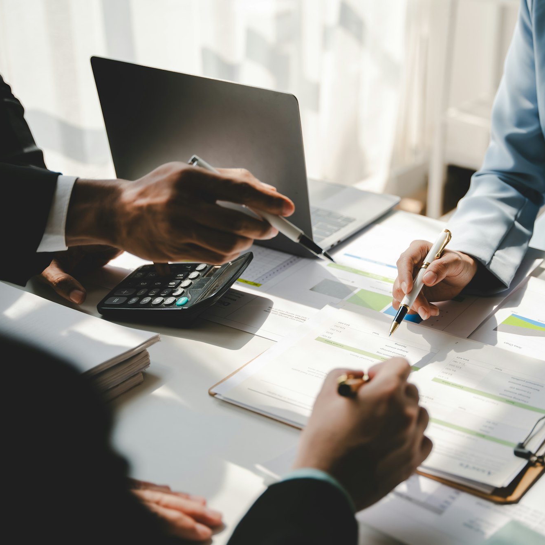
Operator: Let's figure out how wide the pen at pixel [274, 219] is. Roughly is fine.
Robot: 0.01 m.
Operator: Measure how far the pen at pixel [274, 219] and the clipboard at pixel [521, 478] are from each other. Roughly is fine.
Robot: 0.29 m.
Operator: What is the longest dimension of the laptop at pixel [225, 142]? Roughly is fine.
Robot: 0.32 m.
